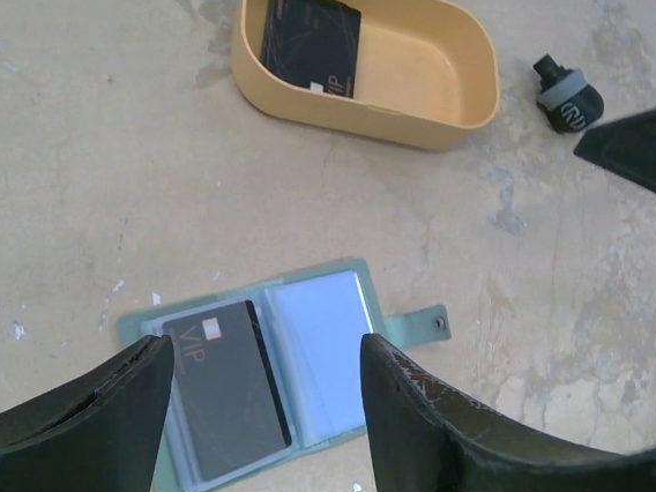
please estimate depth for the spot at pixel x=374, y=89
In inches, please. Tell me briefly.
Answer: That's 14.5 inches.
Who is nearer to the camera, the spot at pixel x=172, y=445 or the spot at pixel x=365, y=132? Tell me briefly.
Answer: The spot at pixel x=172, y=445 is closer.
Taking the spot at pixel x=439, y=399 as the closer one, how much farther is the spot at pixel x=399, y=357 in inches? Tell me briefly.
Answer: Something like 1.0 inches.
